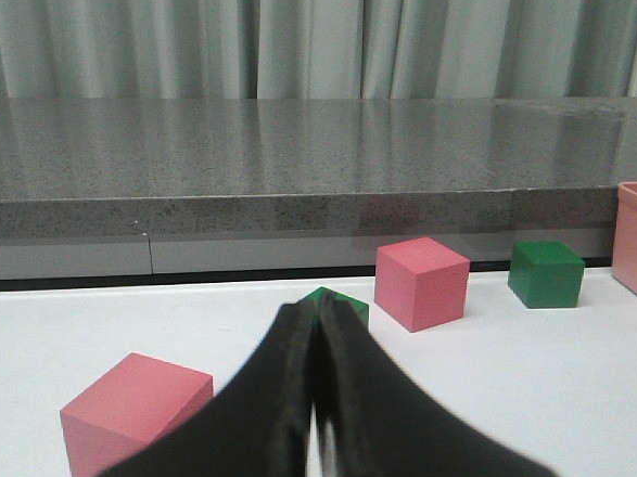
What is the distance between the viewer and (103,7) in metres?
0.987

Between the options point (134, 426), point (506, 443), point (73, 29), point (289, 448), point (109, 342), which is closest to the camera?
point (289, 448)

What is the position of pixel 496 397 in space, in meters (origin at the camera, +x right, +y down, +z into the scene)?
(0.131, 0.117, 0.405)

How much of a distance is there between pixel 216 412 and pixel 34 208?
19.52 inches

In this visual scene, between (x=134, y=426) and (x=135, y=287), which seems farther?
(x=135, y=287)

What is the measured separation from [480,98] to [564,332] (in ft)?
2.570

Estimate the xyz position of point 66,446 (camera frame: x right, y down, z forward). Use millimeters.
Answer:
(-142, 117, 309)

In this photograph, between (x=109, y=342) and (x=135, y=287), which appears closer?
(x=109, y=342)

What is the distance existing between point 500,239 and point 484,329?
0.116m

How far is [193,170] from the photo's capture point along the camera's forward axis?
23.19 inches

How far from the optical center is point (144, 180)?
0.553 meters

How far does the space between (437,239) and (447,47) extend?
72.7 cm

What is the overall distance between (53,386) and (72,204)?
172 millimetres

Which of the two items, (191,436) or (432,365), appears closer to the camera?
(191,436)

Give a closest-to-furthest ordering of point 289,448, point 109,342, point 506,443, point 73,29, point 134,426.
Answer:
point 289,448, point 134,426, point 506,443, point 109,342, point 73,29

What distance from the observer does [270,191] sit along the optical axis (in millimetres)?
525

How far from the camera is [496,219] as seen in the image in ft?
1.787

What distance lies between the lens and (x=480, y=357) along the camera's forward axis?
44.8cm

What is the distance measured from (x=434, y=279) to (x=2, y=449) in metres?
0.338

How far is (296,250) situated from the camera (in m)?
0.551

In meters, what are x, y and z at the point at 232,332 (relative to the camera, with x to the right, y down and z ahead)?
(-0.075, 0.082, 0.473)

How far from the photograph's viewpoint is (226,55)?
1046 millimetres

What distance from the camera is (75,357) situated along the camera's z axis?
438 mm
